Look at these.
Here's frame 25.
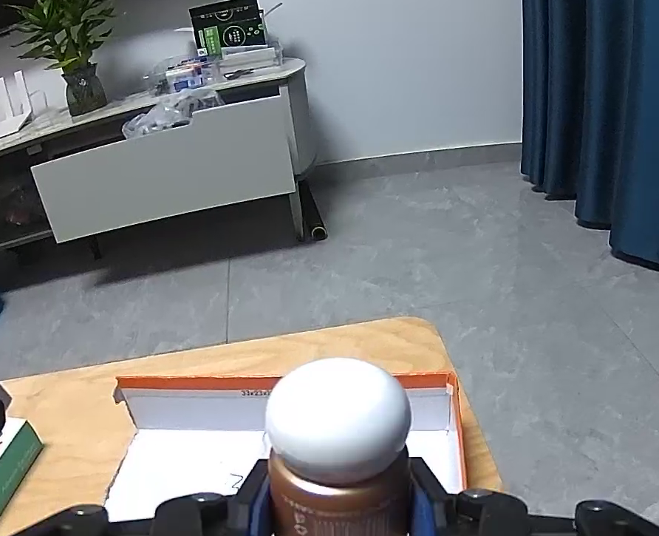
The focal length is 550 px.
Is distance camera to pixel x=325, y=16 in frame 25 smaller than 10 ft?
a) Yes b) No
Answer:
a)
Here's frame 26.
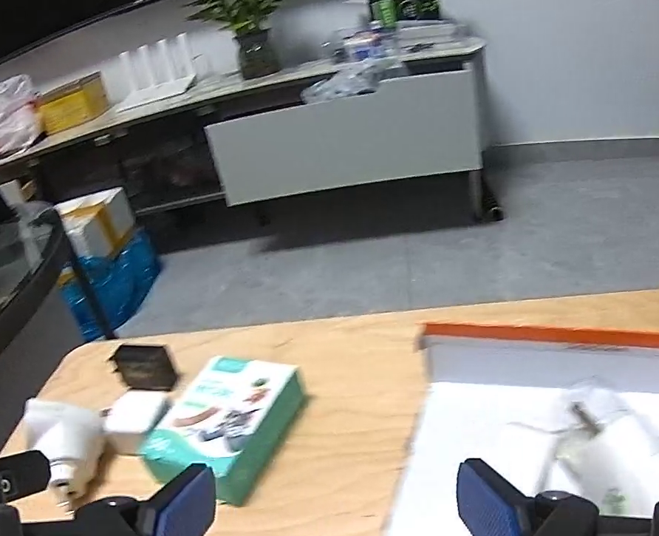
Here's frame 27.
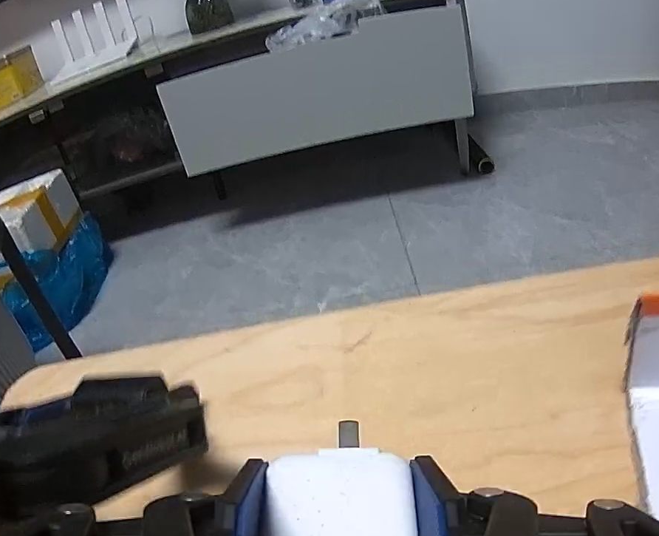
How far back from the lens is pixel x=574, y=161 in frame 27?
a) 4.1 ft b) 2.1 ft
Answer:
a)
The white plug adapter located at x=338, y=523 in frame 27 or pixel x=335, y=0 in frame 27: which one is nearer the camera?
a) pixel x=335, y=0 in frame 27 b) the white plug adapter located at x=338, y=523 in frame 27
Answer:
b)
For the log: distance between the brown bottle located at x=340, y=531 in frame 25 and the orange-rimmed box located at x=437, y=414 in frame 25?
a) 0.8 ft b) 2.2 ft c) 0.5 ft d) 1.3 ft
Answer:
a)
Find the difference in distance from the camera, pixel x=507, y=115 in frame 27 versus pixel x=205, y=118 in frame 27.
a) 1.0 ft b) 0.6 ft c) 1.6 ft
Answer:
c)
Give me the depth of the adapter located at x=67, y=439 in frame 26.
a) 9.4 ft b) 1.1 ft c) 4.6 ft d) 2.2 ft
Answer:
b)
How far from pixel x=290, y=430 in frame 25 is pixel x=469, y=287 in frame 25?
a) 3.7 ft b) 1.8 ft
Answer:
a)
